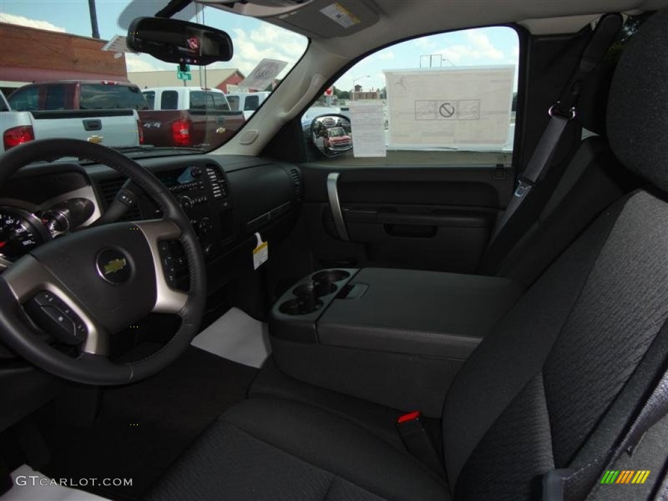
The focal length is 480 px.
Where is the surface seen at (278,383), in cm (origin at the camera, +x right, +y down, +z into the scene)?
(-16, 37, 135)

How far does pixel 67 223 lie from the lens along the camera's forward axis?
1066 millimetres

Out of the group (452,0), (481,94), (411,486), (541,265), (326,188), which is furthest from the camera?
(326,188)

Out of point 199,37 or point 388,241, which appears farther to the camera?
point 388,241

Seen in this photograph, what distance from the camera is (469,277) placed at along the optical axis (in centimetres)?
161

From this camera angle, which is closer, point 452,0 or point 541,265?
point 541,265

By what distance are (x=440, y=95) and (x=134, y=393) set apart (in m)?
1.78

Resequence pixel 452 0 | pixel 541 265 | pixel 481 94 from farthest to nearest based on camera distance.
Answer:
pixel 481 94 > pixel 452 0 > pixel 541 265

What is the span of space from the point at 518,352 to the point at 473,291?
0.60m

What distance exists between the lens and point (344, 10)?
1.66 meters

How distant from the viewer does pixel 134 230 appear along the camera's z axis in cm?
109

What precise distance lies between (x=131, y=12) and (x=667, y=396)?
5.82 feet

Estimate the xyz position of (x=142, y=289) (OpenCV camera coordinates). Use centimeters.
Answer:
(-43, 9, 107)

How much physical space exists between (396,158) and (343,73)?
18.2 inches

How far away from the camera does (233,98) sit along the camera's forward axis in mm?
2248

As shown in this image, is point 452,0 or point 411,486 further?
point 452,0

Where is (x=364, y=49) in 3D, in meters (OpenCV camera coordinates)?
(0.13, -0.86, 2.05)

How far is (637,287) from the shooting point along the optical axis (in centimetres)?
65

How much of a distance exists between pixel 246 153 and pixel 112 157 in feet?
4.40

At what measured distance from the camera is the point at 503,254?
71.4 inches

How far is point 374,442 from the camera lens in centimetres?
106

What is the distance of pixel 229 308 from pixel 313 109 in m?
1.09

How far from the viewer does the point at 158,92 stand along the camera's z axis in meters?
2.61
